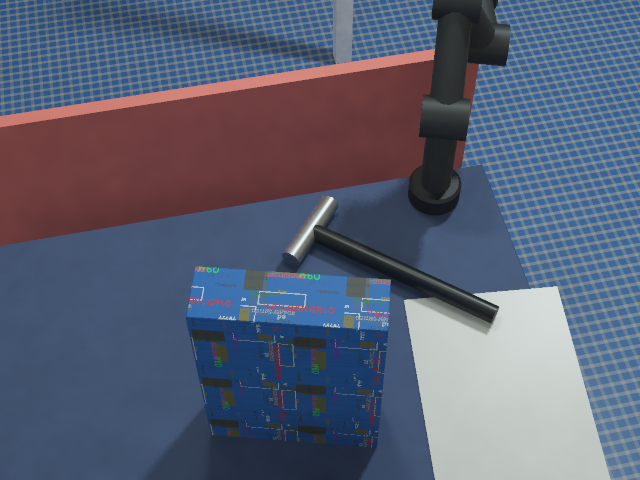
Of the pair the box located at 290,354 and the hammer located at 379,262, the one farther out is the hammer.
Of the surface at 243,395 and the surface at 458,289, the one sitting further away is the surface at 458,289.
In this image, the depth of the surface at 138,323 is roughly 1.35 meters.
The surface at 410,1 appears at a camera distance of 3.03 meters.
